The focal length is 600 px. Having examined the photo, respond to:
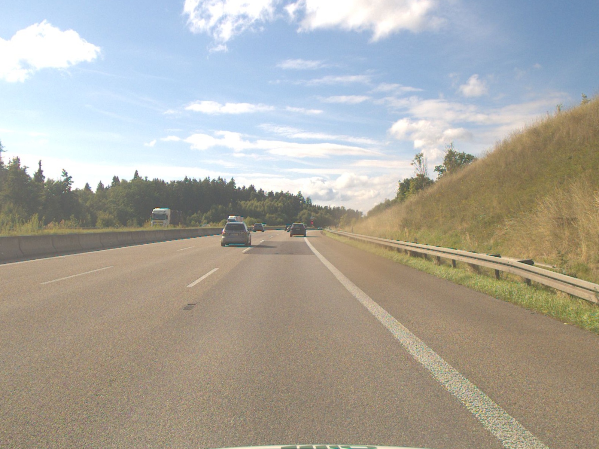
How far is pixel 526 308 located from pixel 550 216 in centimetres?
1021

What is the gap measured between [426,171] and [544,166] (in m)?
30.9

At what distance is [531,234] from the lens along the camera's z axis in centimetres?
2079

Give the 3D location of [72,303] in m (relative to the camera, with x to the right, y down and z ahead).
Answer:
(-4.30, 1.42, 11.43)

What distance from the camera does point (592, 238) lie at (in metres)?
16.7

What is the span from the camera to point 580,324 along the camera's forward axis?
9306mm

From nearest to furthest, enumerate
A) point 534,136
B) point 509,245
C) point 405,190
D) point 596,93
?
point 509,245
point 596,93
point 534,136
point 405,190

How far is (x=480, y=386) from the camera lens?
5.80m

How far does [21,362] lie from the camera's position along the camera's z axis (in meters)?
6.67

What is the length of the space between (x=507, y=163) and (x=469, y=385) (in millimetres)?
36350

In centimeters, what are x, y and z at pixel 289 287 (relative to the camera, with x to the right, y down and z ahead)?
(-24, 145, 1458)

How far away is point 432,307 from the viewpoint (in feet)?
37.3

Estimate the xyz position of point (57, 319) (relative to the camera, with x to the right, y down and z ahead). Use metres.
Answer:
(-3.77, 1.42, 9.42)

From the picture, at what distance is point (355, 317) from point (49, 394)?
5688 millimetres

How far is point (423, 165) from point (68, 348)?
189ft

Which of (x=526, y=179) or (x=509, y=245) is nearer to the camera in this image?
(x=509, y=245)

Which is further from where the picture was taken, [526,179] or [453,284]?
[526,179]

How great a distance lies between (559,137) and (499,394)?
32.3 meters

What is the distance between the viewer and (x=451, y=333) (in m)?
8.60

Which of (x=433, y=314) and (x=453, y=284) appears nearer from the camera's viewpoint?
(x=433, y=314)

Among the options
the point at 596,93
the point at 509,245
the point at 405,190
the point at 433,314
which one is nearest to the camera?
the point at 433,314

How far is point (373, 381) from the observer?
601cm

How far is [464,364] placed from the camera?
675 cm
